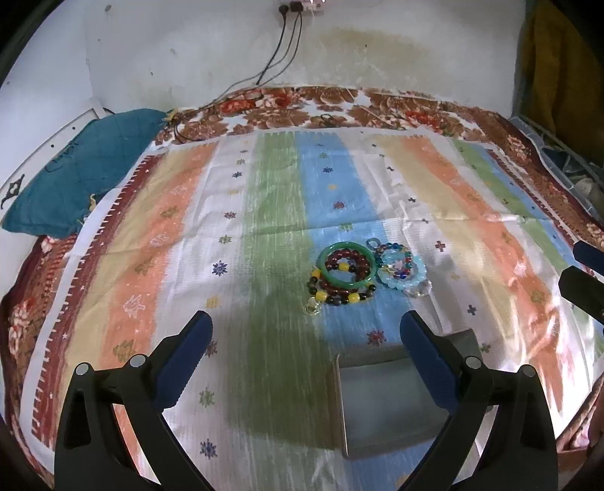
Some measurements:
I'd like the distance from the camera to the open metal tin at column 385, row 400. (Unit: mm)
191 millimeters.

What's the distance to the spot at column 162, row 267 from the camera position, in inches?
11.9 inches.

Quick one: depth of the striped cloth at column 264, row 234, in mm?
352 millimeters.

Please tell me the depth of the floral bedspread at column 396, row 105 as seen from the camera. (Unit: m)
0.704 meters.

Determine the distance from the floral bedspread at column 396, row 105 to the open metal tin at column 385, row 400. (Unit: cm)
90.1 centimeters.

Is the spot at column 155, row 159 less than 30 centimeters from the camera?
No.

